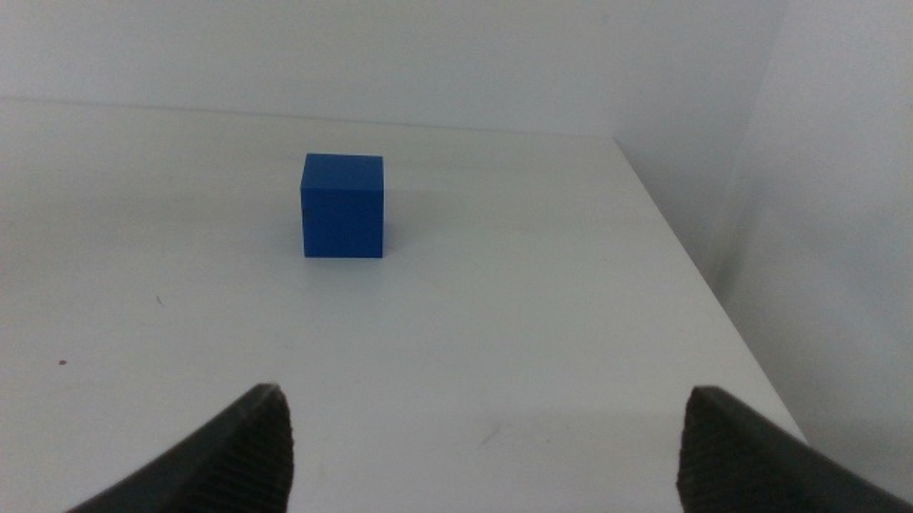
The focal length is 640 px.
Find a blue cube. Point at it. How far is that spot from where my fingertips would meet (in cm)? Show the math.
Where the fingertips would meet: at (486, 433), depth ≈ 11.9 cm
Blue cube: at (344, 177), depth ≈ 42.1 cm
Forward = object depth - fingertip depth = 42.1 - 11.9 = 30.2 cm
Right of the fingertips ≈ -7.4 cm
Down from the fingertips ≈ -8.6 cm
Distance = √(forward² + right² + down²) = √(30.2² + (-7.4)² + (-8.6)²) = 32.3 cm
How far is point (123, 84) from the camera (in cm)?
61.8
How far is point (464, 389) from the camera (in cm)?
33.2
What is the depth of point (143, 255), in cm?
41.3
